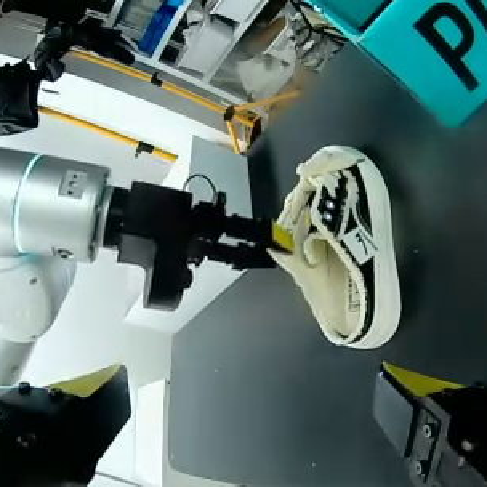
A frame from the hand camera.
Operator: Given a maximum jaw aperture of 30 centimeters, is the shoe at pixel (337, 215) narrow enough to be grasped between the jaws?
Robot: Yep.
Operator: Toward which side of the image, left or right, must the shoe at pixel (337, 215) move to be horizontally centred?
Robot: left
